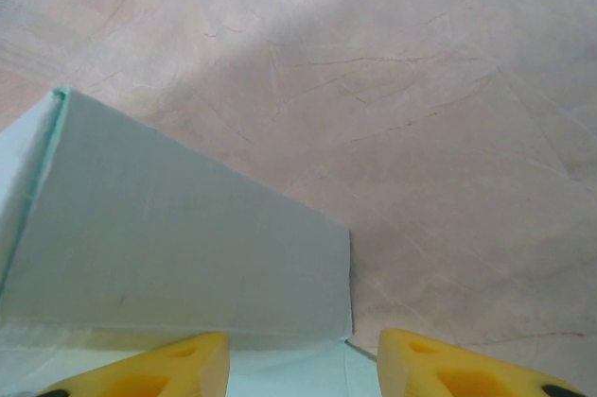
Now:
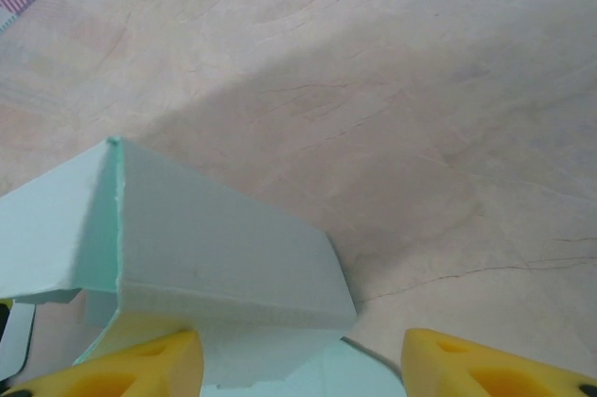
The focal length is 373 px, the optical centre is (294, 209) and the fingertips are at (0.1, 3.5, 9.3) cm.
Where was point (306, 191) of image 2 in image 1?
[356, 195]
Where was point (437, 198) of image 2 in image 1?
[552, 222]
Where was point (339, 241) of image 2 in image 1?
[399, 266]
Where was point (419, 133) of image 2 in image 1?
[527, 130]
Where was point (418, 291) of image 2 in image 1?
[515, 347]
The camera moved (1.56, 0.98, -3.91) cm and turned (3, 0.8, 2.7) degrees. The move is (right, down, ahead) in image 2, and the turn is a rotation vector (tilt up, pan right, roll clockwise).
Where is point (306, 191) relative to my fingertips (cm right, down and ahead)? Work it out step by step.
Same point in image 1: (356, 195)
Lens distortion: small
With the camera's turn undone = (356, 195) rotated by (-3, -0.8, -2.7) degrees = (350, 212)
Shift in x = 350 - 306 = 44 px
Pixels from centre = 350 - 294 = 56 px
Depth = (focal length * move right - pixels from centre * move ahead) / shift = (373 * 1.56 - 56 * (-3.91)) / 44 = (581.88 - (-218.96)) / 44 = 800.84 / 44 = 18.2 cm
Right of the camera = (x - centre x) * depth / focal length = (306 - 294) * 18.2 / 373 = 0.6 cm
Down from the camera = (y - centre y) * depth / focal length = (191 - 209) * 18.2 / 373 = -0.9 cm
Offset = (right, down, depth) - fingertips = (0.6, -0.9, 18.2) - (0.1, 3.5, 9.3) = (0.5, -4.4, 8.9) cm
Would closing now pinch that exact spot? no
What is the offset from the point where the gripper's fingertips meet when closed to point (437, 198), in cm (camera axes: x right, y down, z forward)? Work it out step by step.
Same point in image 1: (552, 222)
Lens distortion: small
With the camera's turn undone = (552, 222) rotated by (-3, -0.8, -2.7) degrees = (546, 229)
Shift in x = 546 - 437 = 109 px
Pixels from centre = 546 - 294 = 252 px
Depth = (focal length * move right - pixels from centre * move ahead) / shift = (373 * 1.56 - 252 * (-3.91)) / 109 = (581.88 - (-985.32)) / 109 = 1567.2 / 109 = 14.4 cm
Right of the camera = (x - centre x) * depth / focal length = (437 - 294) * 14.4 / 373 = 5.5 cm
Down from the camera = (y - centre y) * depth / focal length = (198 - 209) * 14.4 / 373 = -0.4 cm
Offset = (right, down, depth) - fingertips = (5.5, -0.4, 14.4) - (0.1, 3.5, 9.3) = (5.4, -3.9, 5.1) cm
Would closing now pinch that exact spot? no
